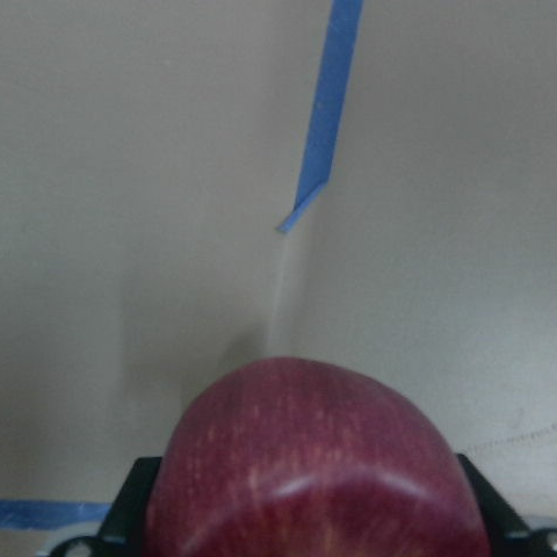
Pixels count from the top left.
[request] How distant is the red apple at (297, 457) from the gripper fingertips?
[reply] 4.2 cm from the fingertips.
